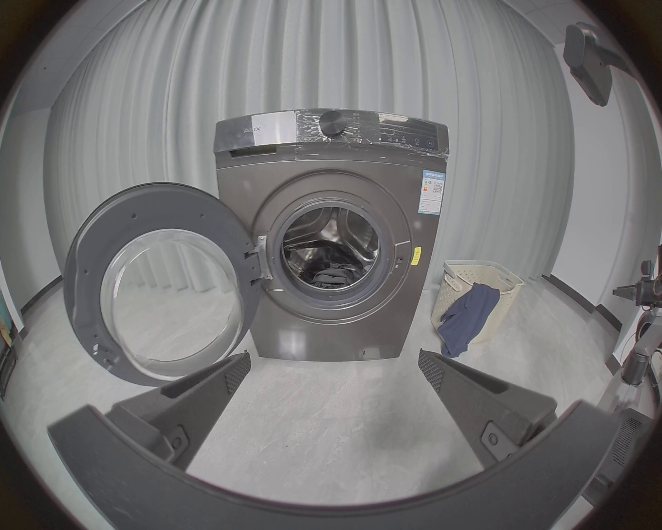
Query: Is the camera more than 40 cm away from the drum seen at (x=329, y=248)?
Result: yes
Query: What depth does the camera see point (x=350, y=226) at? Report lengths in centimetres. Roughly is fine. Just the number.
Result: 75
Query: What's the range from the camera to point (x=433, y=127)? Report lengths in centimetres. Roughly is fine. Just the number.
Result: 33
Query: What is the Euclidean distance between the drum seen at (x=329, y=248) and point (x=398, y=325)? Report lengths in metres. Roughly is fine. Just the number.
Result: 0.43
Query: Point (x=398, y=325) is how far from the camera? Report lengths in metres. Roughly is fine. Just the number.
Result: 0.60
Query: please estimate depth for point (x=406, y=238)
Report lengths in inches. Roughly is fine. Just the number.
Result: 18
